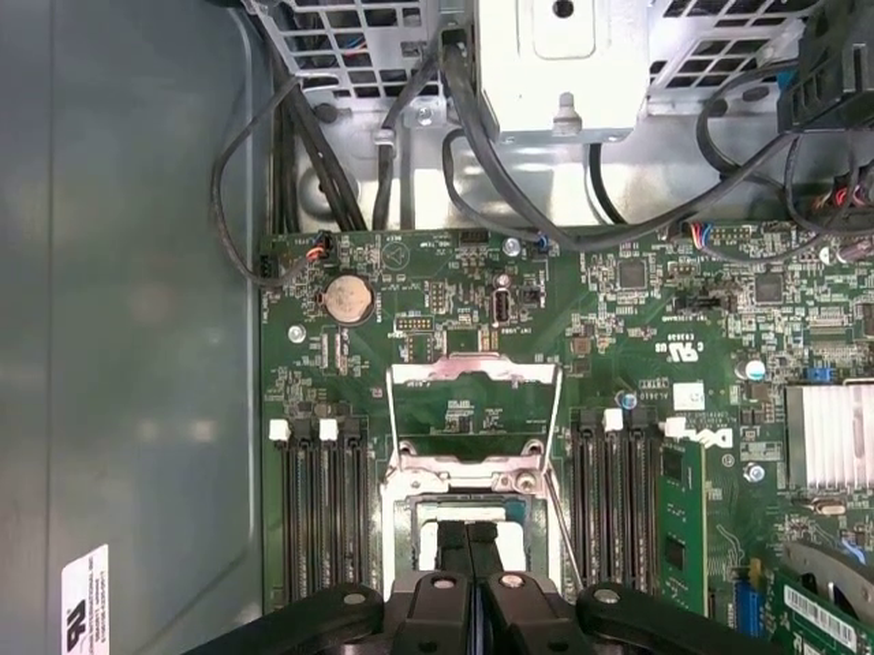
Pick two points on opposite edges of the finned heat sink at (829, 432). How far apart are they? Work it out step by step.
Actual span ≈ 4.2 cm
Opposite edges: (829, 385), (829, 489)
Apparent span = 489 - 385 = 104 px
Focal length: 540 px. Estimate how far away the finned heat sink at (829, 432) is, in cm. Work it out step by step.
Distance from the camera = focal length * actual span / apparent span = 540 * 4.2 / 104 = 21.8 cm
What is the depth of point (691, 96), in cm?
24.8
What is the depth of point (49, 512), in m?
0.115
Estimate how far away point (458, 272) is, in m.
0.237
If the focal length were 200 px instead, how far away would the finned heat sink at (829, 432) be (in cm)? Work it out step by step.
Distance from the camera = focal length * actual span / apparent span = 200 * 4.2 / 104 = 8.1 cm
